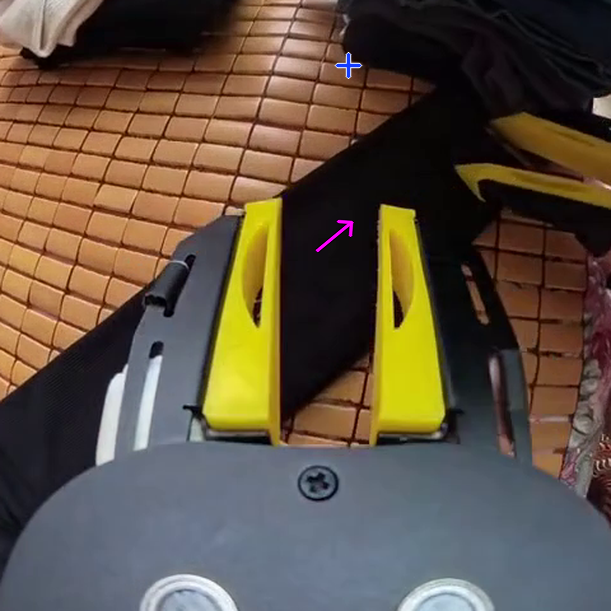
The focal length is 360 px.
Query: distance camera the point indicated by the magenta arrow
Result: 9.9 inches
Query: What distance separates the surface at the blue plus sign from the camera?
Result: 10.7 inches
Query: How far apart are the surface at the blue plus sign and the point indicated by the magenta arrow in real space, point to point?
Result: 6.2 inches
